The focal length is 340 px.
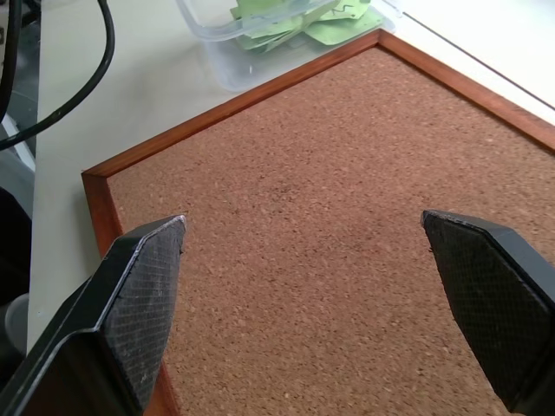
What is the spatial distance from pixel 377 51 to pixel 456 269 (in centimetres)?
26.9

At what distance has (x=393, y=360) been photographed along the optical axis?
0.16 m

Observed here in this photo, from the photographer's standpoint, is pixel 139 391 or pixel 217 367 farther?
pixel 217 367

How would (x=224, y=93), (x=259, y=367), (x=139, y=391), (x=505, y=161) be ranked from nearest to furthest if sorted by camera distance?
(x=139, y=391)
(x=259, y=367)
(x=505, y=161)
(x=224, y=93)

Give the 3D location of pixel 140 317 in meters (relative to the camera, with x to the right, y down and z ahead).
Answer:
(-0.027, 0.022, 0.069)

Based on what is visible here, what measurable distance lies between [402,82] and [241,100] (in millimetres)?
132

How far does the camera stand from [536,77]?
24.6 centimetres

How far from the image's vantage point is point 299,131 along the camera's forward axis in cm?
25.9

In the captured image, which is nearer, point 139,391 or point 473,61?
point 139,391

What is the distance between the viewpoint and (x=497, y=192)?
199mm

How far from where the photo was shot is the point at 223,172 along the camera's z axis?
0.814ft

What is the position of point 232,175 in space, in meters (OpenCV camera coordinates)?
(-0.028, -0.024, 0.244)

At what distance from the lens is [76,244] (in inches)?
9.33

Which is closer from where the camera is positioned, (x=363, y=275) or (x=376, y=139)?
(x=363, y=275)

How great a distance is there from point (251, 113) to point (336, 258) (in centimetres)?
14.8

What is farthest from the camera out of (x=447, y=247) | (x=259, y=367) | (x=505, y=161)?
(x=505, y=161)

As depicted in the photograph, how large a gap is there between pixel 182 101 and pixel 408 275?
24.0cm

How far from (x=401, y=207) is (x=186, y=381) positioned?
0.504 feet

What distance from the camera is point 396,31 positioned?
0.31 metres

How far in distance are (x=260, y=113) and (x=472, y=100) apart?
0.16 meters

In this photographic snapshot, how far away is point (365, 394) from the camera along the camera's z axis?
0.501 feet

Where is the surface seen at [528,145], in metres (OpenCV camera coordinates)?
(0.163, -0.041, 0.215)

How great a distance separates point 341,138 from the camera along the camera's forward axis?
9.73 inches
